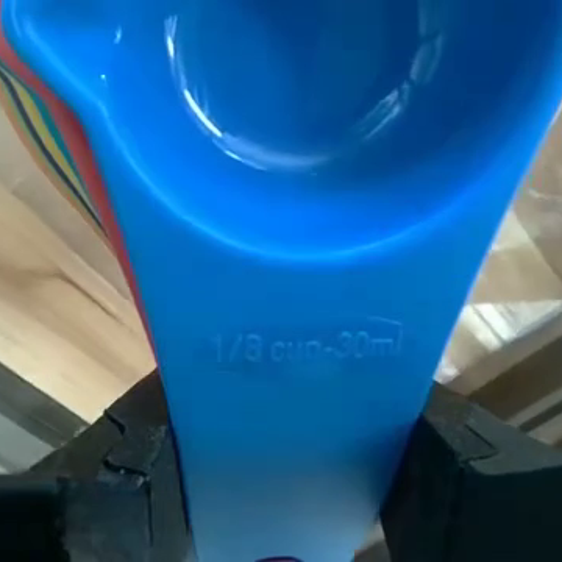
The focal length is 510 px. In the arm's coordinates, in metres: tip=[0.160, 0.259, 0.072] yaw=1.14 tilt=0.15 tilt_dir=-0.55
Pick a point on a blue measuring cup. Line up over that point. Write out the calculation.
Blue measuring cup: pixel (298, 110)
Where the gripper would land: (276, 369)
Error right in the image ~ -0.001 m
Error up in the image ~ 0.057 m
Image right, in the arm's axes = (cos(yaw), sin(yaw)) = (cos(1.14), sin(1.14)) = (0.418, 0.909)
Image up, in the arm's axes = (-sin(yaw), cos(yaw)) = (-0.909, 0.418)
Move = error right * image right + error up * image up = -0.001 * (0.418, 0.909) + 0.057 * (-0.909, 0.418) = (-0.052, 0.023) m
New position = tip + move = (0.160, 0.259) + (-0.052, 0.023) = (0.108, 0.282) m
Distance to move = sqrt((-0.052)**2 + 0.023**2) = 0.057 m
Lined up before moving (within 0.02 m)? 0.057 >= 0.02, so no
